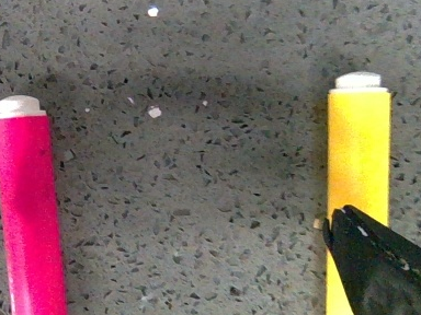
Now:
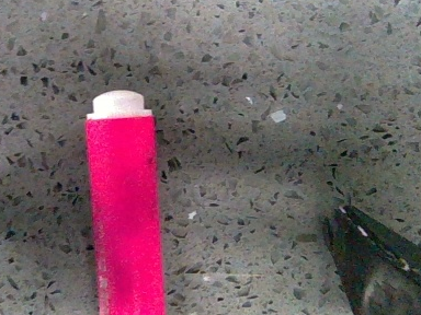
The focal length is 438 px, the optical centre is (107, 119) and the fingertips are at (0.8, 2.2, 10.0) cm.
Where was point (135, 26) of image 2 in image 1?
[34, 42]
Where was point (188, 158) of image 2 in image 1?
[81, 149]
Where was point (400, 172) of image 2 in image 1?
[256, 155]
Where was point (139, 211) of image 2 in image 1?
[38, 194]
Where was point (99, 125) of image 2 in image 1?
[2, 124]
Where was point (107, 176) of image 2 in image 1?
[10, 166]
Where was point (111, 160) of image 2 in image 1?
[12, 152]
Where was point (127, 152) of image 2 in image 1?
[25, 146]
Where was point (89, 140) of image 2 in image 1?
out of view
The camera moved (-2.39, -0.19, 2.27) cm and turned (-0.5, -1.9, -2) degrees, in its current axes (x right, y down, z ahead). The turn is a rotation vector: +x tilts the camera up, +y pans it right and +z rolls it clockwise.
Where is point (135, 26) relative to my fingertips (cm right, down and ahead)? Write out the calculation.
Match in image 1: (34, 42)
Lens distortion: small
Without the rotation = (34, 42) rotated by (0.5, 1.9, 2) degrees = (52, 36)
Parallax in x = 52 − 135 = -83 px
Pixels from centre = 52 − 107 = -55 px
Depth = (focal length × move right − pixels from centre × move ahead) ÷ parallax = (438 × (-2.39) − (-55) × 2.27) ÷ (-83) = (-1046.82 − (-124.85)) ÷ (-83) = -921.97 ÷ (-83) = 11.1 cm
Right of the camera = (x − centre x) × depth ÷ focal length = (135 − 107) × 11.1 ÷ 438 = 0.7 cm
Down from the camera = (y − centre y) × depth ÷ focal length = (26 − 119) × 11.1 ÷ 438 = -2.4 cm
From the fingertips = (right, down, depth) − fingertips = (0.7, -2.4, 11.1) − (0.8, 2.2, 10.0) = (-0.1, -4.6, 1.1) cm
Between the fingers? no
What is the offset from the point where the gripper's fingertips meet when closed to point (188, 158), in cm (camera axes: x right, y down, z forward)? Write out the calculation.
Match in image 1: (81, 149)
Lens distortion: small
Without the rotation = (81, 149) rotated by (0.5, 1.9, 2) degrees = (95, 144)
Parallax in x = 95 − 188 = -93 px
Pixels from centre = 95 − 107 = -12 px
Depth = (focal length × move right − pixels from centre × move ahead) ÷ parallax = (438 × (-2.39) − (-12) × 2.27) ÷ (-93) = (-1046.82 − (-27.24)) ÷ (-93) = -1019.58 ÷ (-93) = 11.0 cm
Right of the camera = (x − centre x) × depth ÷ focal length = (188 − 107) × 11.0 ÷ 438 = 2.0 cm
Down from the camera = (y − centre y) × depth ÷ focal length = (158 − 119) × 11.0 ÷ 438 = 1.0 cm
From the fingertips = (right, down, depth) − fingertips = (2.0, 1.0, 11.0) − (0.8, 2.2, 10.0) = (1.2, -1.2, 1.0) cm
Between the fingers? maybe
